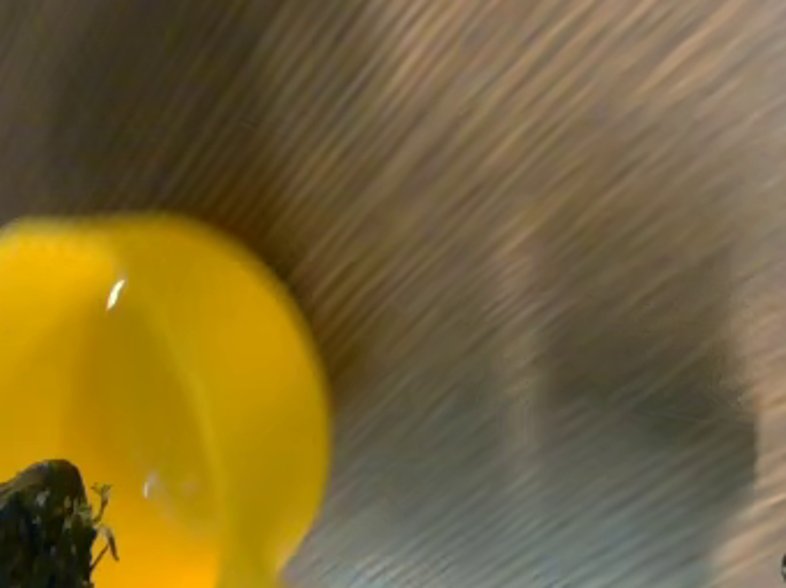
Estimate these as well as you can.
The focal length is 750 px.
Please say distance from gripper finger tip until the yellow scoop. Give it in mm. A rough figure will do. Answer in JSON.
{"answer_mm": 74}
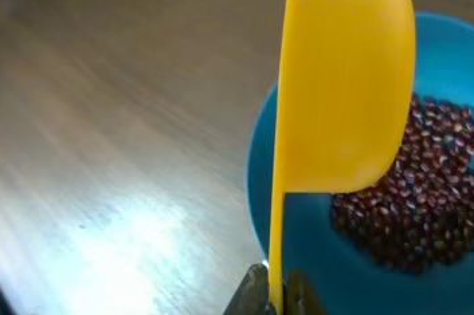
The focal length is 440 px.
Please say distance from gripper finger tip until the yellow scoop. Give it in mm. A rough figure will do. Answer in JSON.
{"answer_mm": 54}
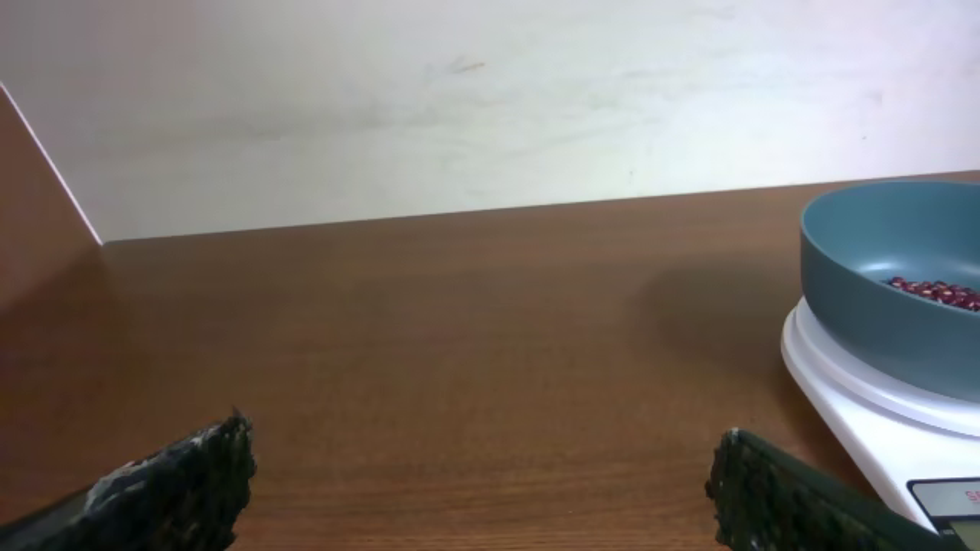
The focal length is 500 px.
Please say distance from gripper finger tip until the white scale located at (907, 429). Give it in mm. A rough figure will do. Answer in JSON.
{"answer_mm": 277}
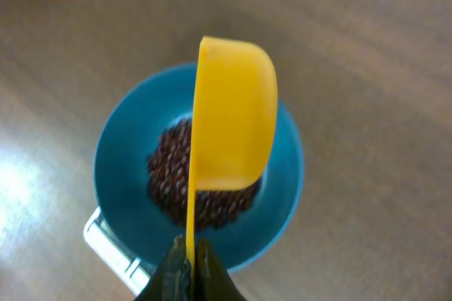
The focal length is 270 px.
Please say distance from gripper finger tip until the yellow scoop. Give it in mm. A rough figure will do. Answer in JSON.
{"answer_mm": 57}
